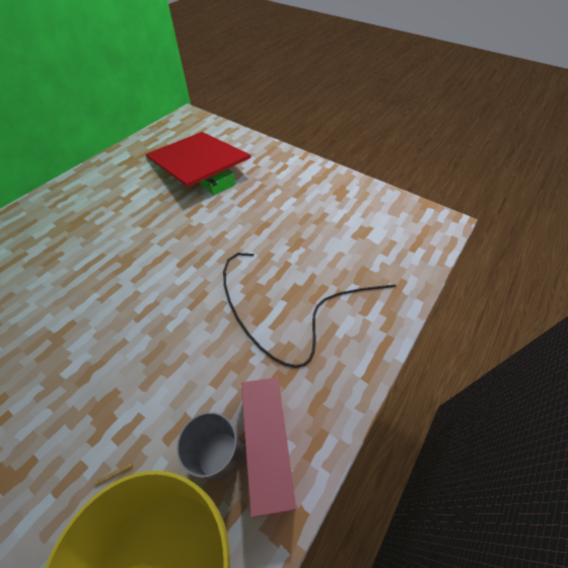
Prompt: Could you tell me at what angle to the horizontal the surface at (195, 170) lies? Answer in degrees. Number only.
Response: 11

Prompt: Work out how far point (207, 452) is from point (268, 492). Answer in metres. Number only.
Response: 0.114

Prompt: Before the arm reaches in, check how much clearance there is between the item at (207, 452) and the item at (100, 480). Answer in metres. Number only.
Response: 0.087

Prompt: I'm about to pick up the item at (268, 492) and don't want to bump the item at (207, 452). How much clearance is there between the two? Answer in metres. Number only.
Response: 0.009

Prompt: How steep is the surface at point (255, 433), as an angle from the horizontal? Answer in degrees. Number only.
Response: 0

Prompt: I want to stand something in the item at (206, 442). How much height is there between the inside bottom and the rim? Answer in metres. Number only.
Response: 0.091

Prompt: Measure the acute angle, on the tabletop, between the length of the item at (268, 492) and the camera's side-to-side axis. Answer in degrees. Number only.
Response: 82

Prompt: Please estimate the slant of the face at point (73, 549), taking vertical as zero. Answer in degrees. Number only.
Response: 6

